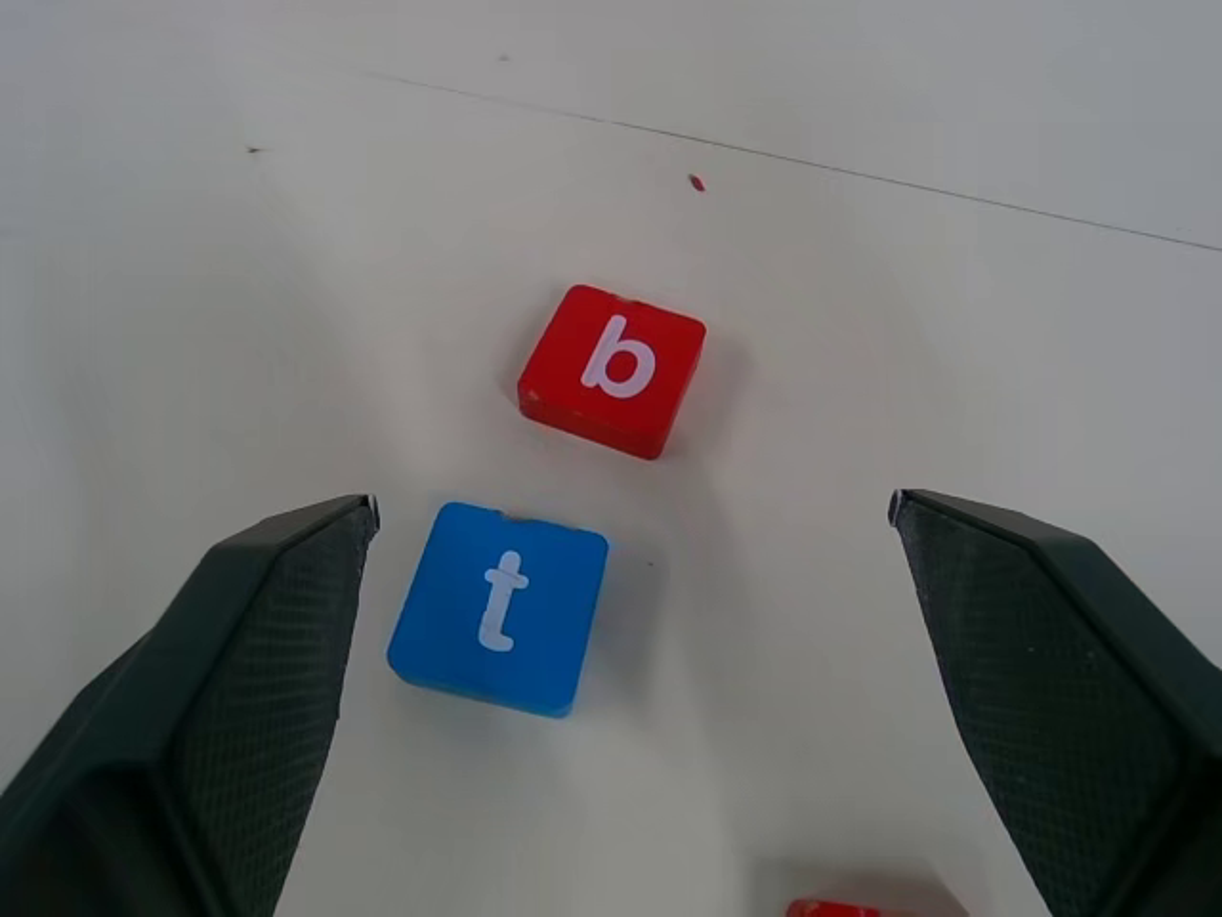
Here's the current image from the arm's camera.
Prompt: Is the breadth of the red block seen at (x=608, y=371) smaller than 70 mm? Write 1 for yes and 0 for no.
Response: 1

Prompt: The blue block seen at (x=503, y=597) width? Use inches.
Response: around 1.3 in

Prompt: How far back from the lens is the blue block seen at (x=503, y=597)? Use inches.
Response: around 5.2 in

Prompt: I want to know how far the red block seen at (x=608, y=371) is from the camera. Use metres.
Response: around 0.158 m

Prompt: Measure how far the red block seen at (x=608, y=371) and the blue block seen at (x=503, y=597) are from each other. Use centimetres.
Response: around 5.3 cm

